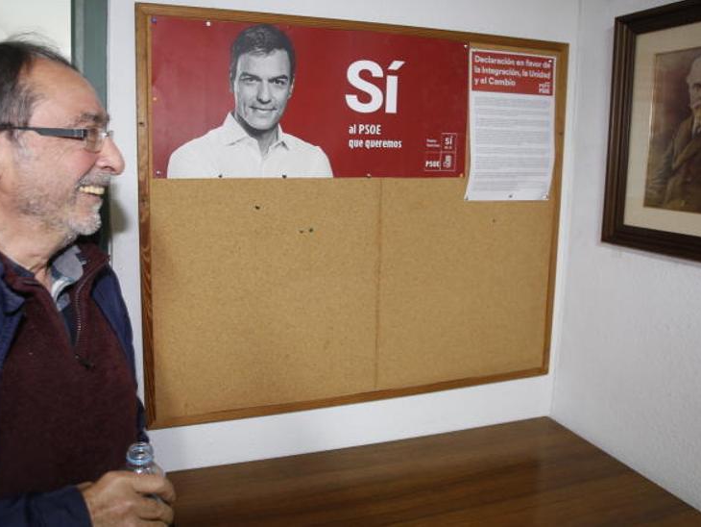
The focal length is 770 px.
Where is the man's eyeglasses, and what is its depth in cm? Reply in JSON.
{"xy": [67, 133], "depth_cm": 96.0}
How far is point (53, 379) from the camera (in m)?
0.949
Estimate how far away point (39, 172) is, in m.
0.950
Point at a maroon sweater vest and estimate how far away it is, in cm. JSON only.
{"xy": [61, 393], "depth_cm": 95.7}
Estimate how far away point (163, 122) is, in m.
1.409
